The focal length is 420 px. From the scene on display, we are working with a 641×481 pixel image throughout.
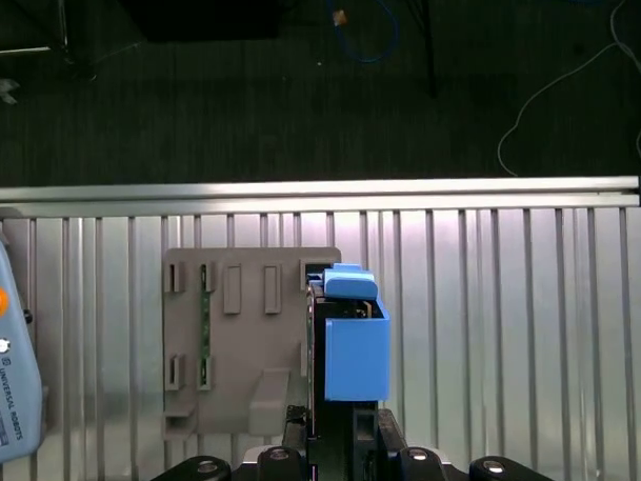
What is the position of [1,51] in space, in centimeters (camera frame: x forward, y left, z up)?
(115.6, 89.5, 53.2)

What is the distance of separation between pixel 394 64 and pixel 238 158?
0.586 meters

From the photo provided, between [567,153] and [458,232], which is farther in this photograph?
[567,153]

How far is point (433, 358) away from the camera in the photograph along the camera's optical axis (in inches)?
19.50

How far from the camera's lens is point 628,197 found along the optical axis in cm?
50.7

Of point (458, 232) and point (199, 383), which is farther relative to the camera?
point (458, 232)

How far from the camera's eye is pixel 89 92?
4.357 ft

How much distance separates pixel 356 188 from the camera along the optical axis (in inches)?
19.71

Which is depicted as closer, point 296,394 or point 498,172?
point 296,394

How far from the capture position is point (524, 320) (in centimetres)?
50.0

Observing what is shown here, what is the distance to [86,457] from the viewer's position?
482 mm

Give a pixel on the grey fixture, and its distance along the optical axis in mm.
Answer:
(241,337), 482 mm

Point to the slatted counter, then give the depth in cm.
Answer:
(505, 337), 49.9 cm

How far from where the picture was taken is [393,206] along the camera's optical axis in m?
0.502

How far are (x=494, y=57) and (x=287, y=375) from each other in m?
1.317

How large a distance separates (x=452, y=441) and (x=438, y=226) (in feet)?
0.844

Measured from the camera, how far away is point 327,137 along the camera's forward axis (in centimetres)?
133.4

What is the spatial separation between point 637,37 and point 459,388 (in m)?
1.514

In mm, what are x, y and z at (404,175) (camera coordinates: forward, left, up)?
(1336, -268, 208)
